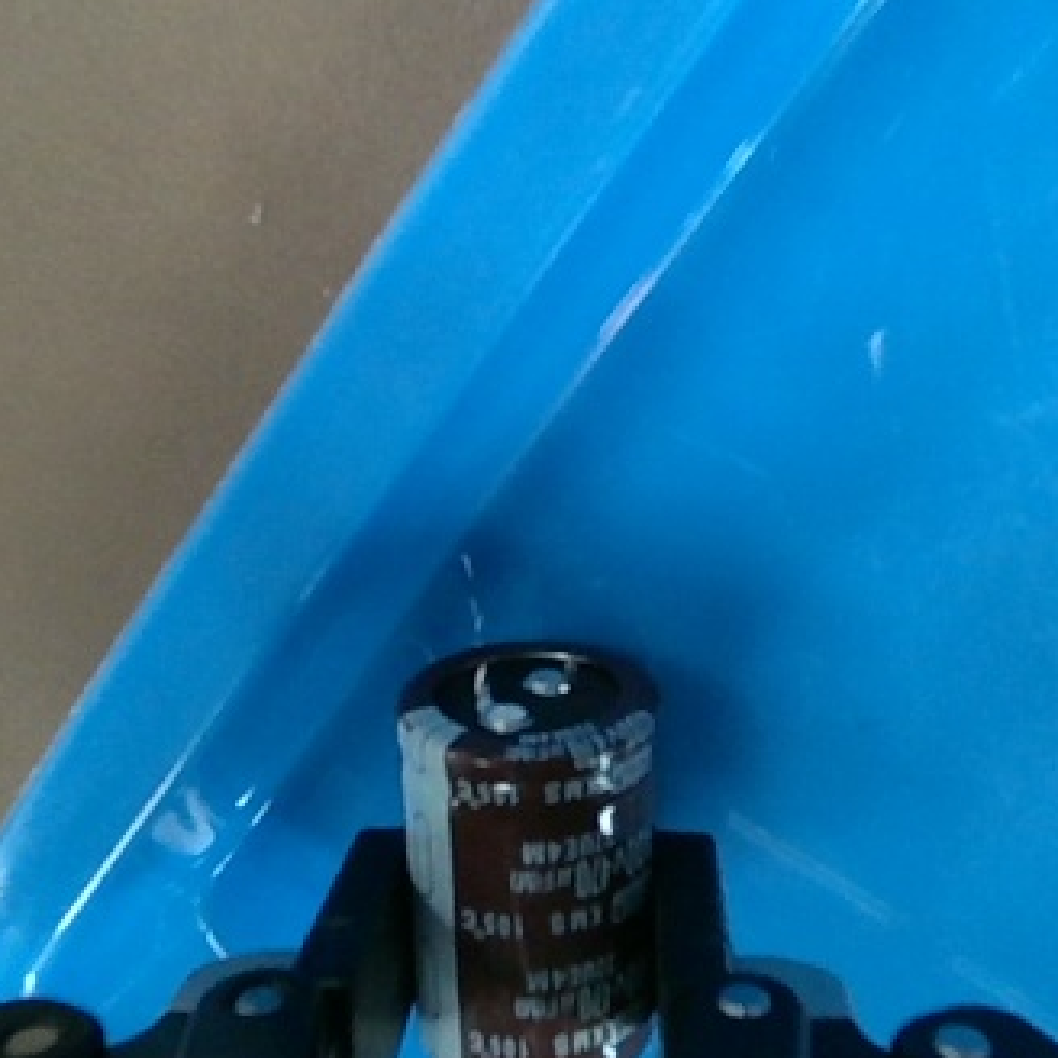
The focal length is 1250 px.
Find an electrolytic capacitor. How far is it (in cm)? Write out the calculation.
Location: (527, 866)
Endpoints: (408, 874), (649, 874)
Size in pixels = 649 - 408 = 241 px
Actual size ≈ 2.7 cm
Depth = focal length × actual size / size in pixels = 1250 × 2.7 / 241 = 14.0 cm
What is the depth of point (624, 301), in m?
0.14
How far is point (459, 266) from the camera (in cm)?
11.4
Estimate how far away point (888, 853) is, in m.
0.16
